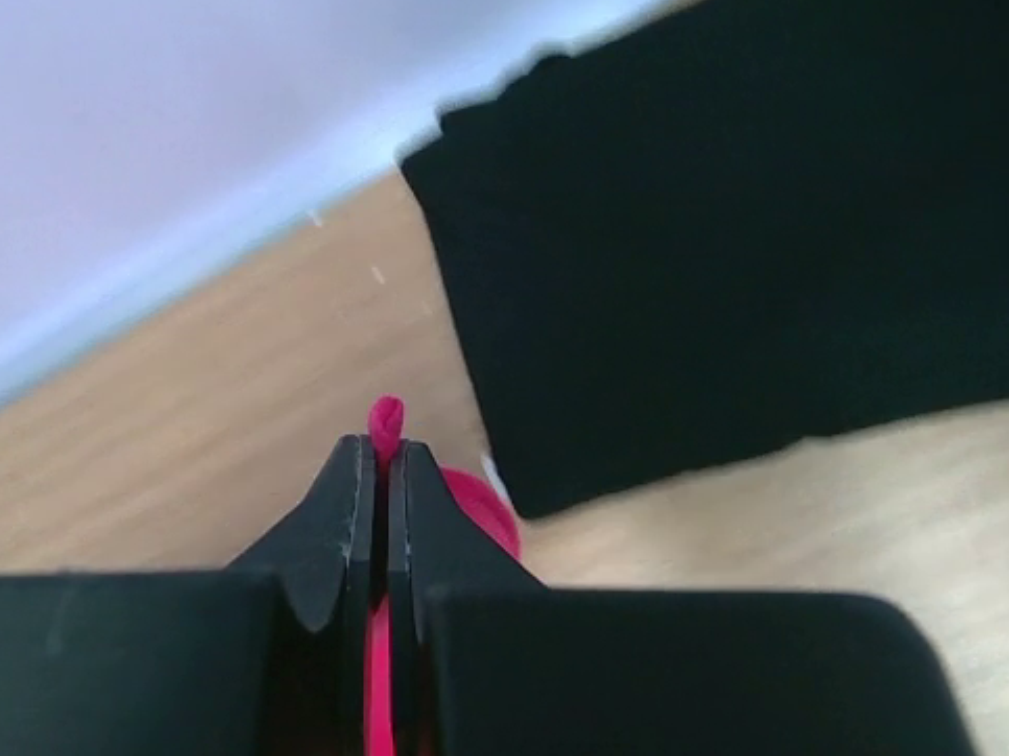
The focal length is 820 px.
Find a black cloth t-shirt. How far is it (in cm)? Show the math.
Position in the image: (742, 228)
Edge pixels: (701, 5), (837, 433)
Span in pixels = √((837 - 701)² + (433 - 5)²) = 449 px
Physical span ≈ 19.6 cm
Distance from the camera = focal length × physical span / span in pixels = 820 × 19.6 / 449 = 35.8 cm
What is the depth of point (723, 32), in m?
0.359
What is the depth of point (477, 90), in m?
0.442
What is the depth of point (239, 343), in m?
0.485
